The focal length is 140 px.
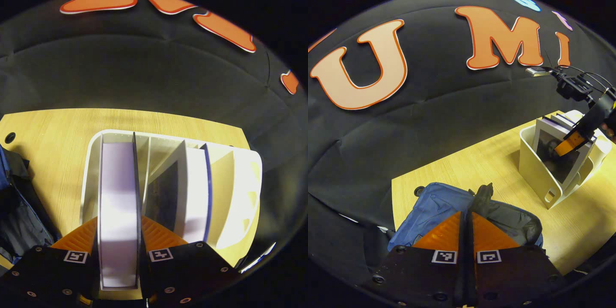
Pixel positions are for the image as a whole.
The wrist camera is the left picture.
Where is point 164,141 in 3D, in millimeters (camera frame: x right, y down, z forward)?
(16, -21, 200)

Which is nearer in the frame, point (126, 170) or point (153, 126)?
point (126, 170)

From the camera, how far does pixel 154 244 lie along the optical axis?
0.278 ft

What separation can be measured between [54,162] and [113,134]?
0.860 feet

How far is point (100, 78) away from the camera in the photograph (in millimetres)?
308

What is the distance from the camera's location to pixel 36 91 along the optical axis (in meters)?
0.281

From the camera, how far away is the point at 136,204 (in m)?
0.115

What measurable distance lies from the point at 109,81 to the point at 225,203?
0.432 m

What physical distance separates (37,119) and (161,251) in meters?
0.570

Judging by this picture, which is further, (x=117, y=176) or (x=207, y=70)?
(x=207, y=70)

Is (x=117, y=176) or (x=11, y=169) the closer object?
(x=117, y=176)

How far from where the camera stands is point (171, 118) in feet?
1.564

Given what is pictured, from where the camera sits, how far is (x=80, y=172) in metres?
0.322

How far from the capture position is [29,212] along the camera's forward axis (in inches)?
7.52

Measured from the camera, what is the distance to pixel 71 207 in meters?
0.272

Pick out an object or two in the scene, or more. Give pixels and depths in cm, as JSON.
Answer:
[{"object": "pale wooden desk", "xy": [62, 142], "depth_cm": 34.9}]

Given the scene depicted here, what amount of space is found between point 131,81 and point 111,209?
0.357 meters

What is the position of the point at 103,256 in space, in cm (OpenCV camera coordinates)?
(-3.3, 9.6, 7.7)
